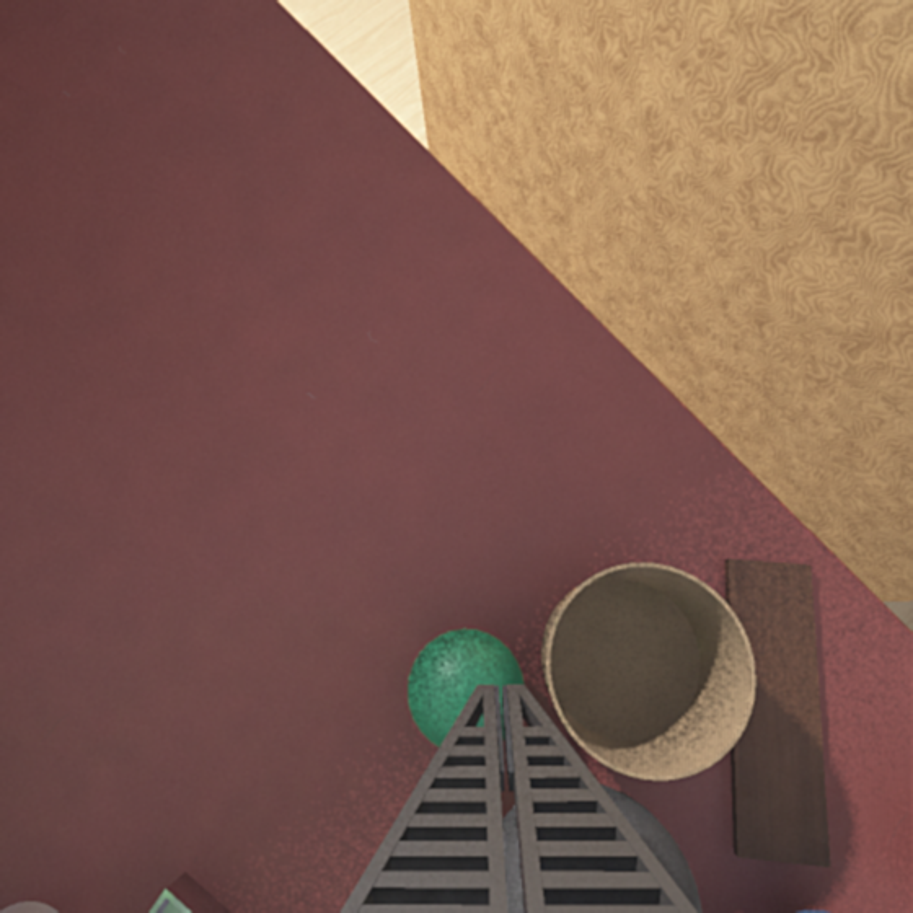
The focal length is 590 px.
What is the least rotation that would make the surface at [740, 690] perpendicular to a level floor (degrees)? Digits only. 3
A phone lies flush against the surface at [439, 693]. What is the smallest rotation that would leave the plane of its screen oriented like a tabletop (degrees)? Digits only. 24
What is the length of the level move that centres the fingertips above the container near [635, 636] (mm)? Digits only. 50
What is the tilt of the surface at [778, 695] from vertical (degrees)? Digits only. 90
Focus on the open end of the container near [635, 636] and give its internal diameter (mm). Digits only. 65
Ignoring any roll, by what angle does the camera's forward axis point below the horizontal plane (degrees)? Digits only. 75
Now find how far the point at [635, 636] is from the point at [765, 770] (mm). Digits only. 65
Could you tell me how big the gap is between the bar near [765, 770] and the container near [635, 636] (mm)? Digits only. 10
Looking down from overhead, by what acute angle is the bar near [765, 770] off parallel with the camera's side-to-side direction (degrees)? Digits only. 85
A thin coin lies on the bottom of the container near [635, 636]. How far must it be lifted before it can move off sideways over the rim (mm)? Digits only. 42
